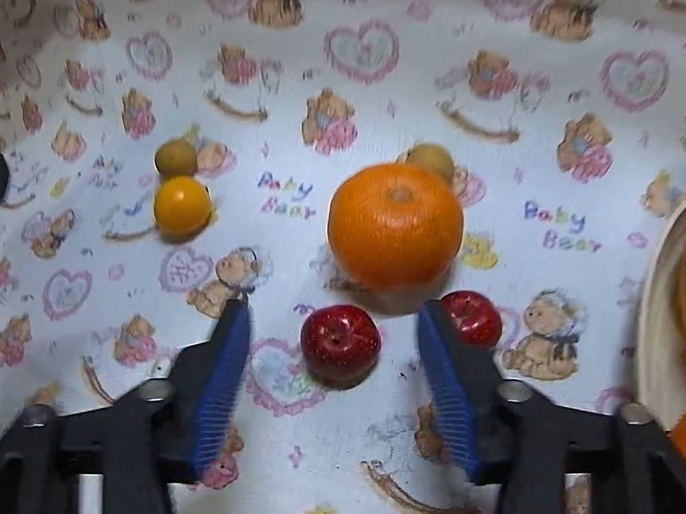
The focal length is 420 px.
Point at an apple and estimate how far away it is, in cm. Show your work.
Position in the image: (341, 343)
Edge pixels: (300, 345), (380, 345)
Size in pixels = 380 − 300 = 80 px
True size ≈ 2.7 cm
Depth = focal length × true size ÷ size in pixels = 420 × 2.7 ÷ 80 = 14.2 cm
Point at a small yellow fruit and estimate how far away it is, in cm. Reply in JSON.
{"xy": [178, 160], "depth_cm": 21.5}
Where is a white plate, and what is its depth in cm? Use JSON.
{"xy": [674, 380], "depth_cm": 10.6}
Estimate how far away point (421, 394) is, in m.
0.133
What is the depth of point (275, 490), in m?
0.116
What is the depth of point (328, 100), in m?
0.212
